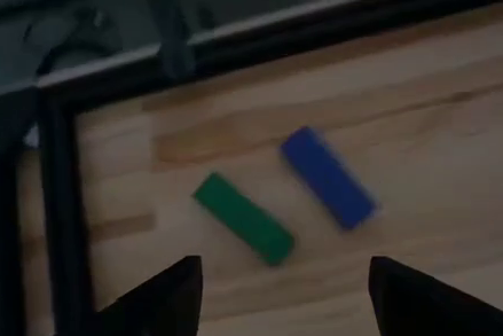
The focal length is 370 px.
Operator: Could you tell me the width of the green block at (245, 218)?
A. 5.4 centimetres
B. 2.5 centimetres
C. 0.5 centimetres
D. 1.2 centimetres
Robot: B
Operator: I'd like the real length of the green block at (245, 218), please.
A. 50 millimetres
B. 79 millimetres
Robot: B
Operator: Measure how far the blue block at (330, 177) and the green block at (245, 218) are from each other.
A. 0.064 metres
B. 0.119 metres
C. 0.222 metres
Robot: A
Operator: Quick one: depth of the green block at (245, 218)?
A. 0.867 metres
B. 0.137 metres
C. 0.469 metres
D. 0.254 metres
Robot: D
